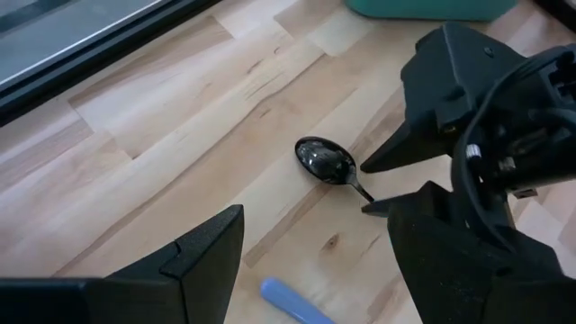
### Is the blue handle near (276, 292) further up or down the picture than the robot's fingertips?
Down.

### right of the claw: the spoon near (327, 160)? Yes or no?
Yes.

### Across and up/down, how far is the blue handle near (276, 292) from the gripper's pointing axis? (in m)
Left 0.022 m, down 0.127 m.

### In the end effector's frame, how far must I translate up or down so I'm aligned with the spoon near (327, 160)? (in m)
Down 0.035 m.

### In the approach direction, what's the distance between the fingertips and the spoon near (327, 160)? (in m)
0.163 m.

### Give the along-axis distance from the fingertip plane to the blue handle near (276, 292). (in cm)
9.4 cm.

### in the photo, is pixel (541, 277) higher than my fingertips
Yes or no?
No.

